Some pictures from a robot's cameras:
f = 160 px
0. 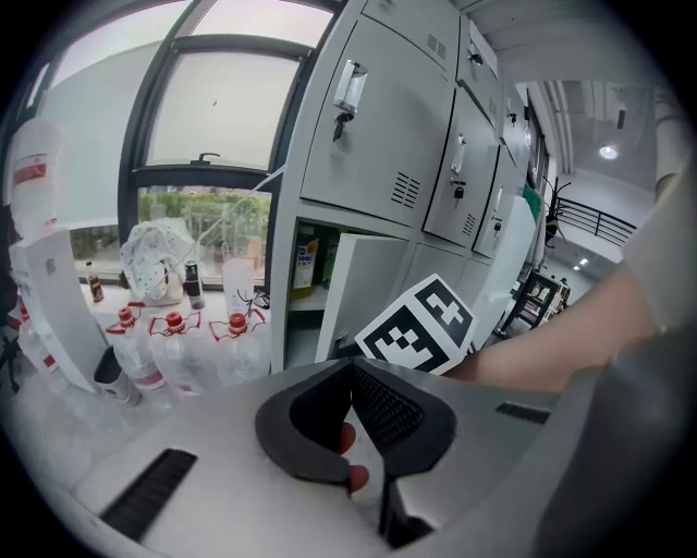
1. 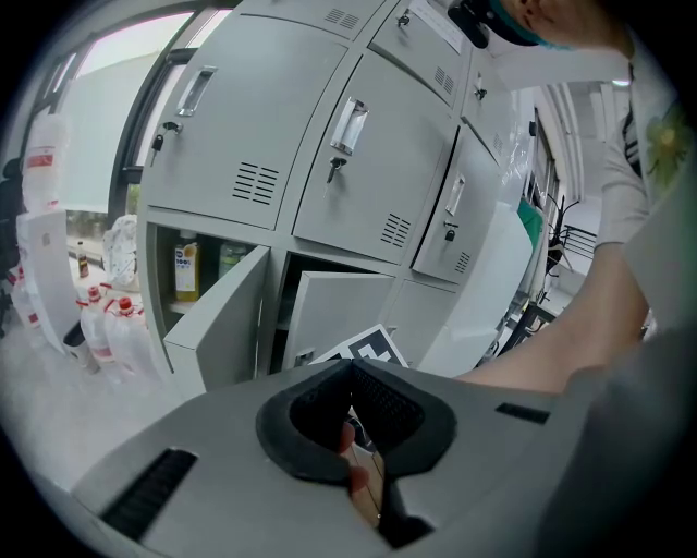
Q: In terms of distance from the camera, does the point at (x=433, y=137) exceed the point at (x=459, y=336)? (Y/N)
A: N
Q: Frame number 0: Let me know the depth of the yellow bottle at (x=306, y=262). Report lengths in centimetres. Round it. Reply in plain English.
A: It's 38 centimeters away.
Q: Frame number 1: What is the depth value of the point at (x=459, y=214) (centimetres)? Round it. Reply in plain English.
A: 37 centimeters from the camera.
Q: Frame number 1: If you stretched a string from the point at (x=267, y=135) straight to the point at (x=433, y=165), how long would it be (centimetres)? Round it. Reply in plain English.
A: About 35 centimeters, straight-line.
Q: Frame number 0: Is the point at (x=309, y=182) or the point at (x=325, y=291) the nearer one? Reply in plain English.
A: The point at (x=309, y=182) sits closer.
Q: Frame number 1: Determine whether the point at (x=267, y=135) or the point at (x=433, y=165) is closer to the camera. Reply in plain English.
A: The point at (x=267, y=135) is in front.
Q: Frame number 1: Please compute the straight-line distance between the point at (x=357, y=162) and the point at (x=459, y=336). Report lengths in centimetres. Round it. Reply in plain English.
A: Estimated: 65 centimeters.
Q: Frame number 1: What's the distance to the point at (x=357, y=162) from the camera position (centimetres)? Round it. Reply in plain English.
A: The camera is 26 centimeters from the point at (x=357, y=162).
